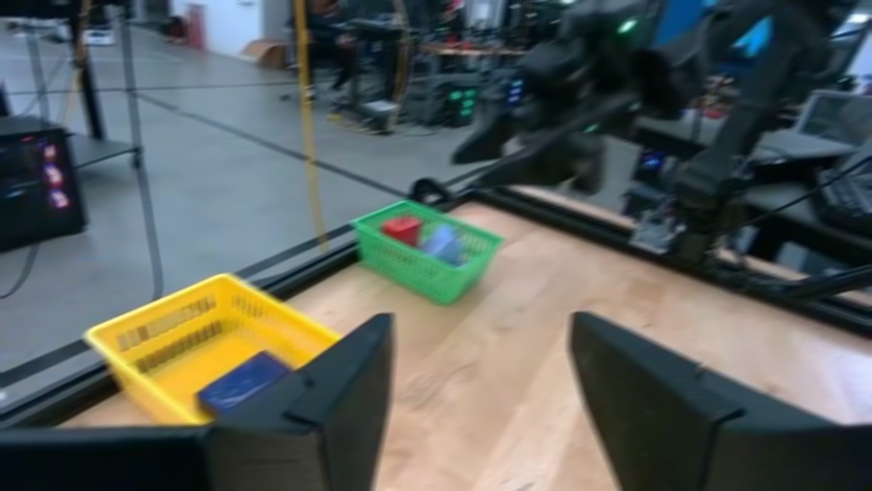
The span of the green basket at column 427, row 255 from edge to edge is 160 millimeters.
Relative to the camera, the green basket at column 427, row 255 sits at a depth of 479 millimeters.
